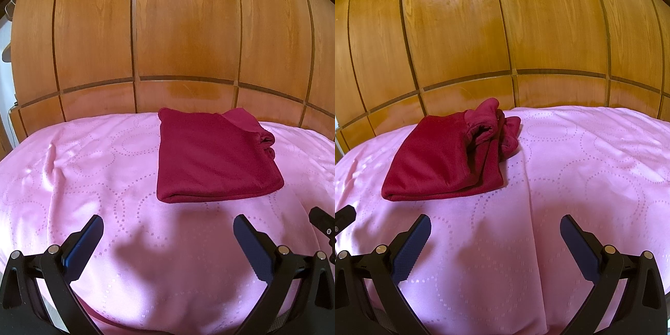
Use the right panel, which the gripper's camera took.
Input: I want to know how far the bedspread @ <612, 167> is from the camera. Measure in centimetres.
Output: I'd say 24.3 cm.
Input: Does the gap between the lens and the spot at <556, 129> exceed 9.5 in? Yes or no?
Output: yes
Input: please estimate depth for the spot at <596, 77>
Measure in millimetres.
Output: That's 480 mm.
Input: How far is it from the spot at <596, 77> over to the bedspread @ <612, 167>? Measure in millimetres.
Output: ~471 mm
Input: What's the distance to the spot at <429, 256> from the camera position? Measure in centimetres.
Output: The depth is 15.3 cm.
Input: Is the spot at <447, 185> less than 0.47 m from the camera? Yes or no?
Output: yes
